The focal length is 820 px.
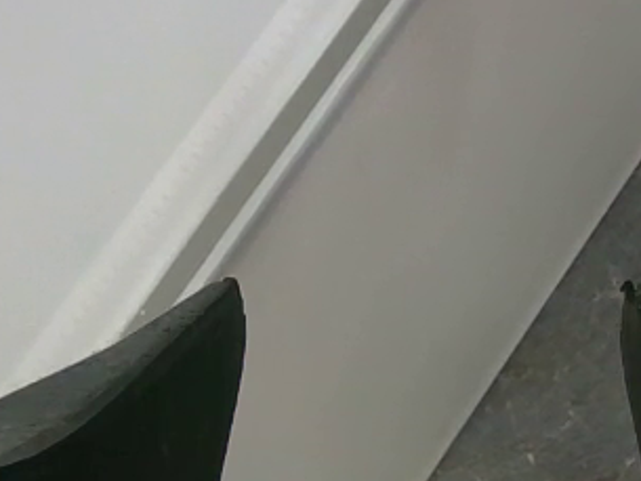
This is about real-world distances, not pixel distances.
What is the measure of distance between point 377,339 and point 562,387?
0.20m

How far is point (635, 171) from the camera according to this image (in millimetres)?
457

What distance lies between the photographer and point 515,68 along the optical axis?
259 mm

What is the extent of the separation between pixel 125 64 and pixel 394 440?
22.3 cm

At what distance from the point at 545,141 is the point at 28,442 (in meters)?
0.27

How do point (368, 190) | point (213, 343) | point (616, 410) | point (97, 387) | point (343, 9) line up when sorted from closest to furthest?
1. point (97, 387)
2. point (213, 343)
3. point (343, 9)
4. point (368, 190)
5. point (616, 410)

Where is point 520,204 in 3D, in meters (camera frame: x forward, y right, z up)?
(0.336, 0.084, 0.015)

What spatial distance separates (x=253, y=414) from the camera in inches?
9.89

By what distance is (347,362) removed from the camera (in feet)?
0.93

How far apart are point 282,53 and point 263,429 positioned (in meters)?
0.12

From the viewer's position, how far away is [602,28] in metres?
0.30

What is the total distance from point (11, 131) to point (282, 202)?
0.265 feet

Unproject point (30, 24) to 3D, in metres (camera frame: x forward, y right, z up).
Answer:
(0.240, -0.080, 0.061)

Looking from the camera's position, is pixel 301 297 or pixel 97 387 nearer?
pixel 97 387

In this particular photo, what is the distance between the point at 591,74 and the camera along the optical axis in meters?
0.32

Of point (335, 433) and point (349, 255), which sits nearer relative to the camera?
point (349, 255)

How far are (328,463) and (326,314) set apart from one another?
0.10 metres

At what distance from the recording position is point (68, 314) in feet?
0.68

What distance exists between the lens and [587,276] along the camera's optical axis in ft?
1.49

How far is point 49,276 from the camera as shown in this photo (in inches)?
8.36

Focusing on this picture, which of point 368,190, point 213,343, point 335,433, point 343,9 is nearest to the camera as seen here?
point 213,343

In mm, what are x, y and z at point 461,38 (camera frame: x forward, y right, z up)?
(223, 39, 56)

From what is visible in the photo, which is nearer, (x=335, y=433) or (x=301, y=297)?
(x=301, y=297)
